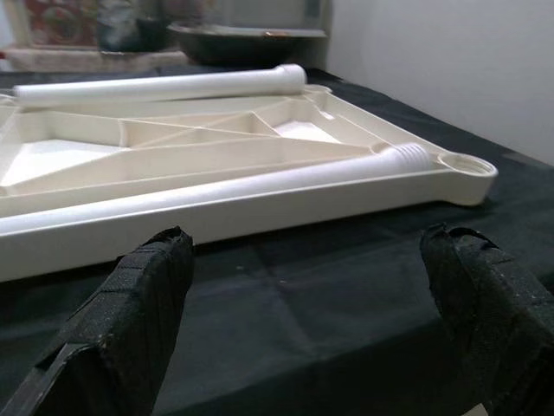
1. The spot at pixel (64, 211) closer than 10 centimetres to the lens? Yes or no?
no
2. How much distance separates the camera from the spot at pixel (48, 226), in cm? Reply in plain English.
Around 19.4 centimetres.
3. Based on this photo, what's the distance between the spot at pixel (345, 395) and the spot at pixel (333, 50), in cm? Reply in plain English.
Somewhere around 88.8 centimetres.
4. If you measured from the camera, would the spot at pixel (333, 50) or the spot at pixel (345, 395) be closer? Reply in plain English.
That would be the spot at pixel (345, 395).
